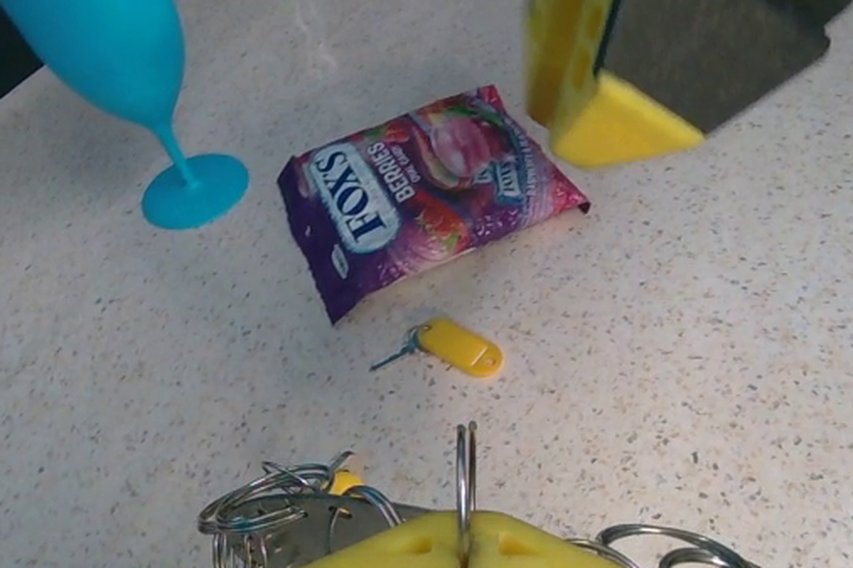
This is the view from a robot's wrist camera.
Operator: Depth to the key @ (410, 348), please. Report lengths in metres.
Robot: 0.350 m
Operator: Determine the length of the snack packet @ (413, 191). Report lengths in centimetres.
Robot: 15.5 cm
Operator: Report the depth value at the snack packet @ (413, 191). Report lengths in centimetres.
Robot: 38.2 cm
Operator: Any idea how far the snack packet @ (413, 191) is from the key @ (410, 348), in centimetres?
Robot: 9.5 cm
